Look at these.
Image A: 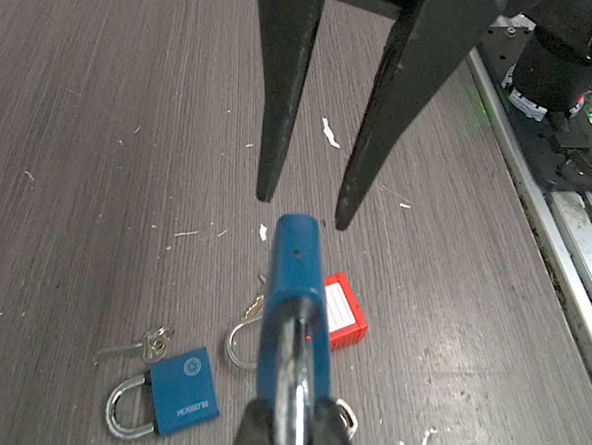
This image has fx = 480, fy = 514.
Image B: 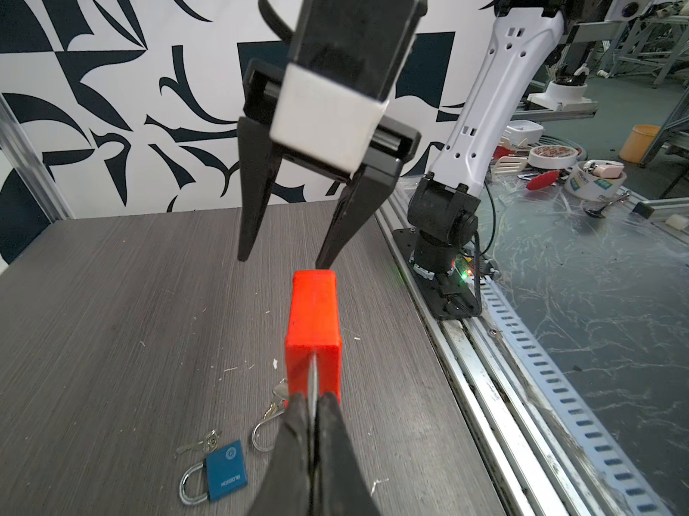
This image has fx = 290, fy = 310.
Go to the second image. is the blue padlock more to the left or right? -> left
